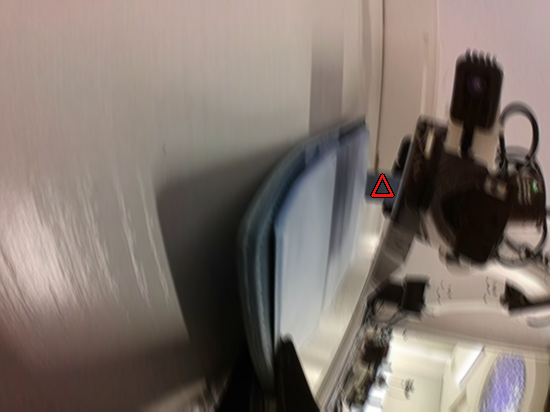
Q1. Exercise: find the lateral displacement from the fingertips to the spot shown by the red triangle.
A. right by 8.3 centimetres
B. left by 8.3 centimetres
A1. A.

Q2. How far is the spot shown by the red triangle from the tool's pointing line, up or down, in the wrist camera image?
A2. Up by 1.2 centimetres.

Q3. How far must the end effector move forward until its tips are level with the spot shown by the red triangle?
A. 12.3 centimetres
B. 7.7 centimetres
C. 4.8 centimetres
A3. A.

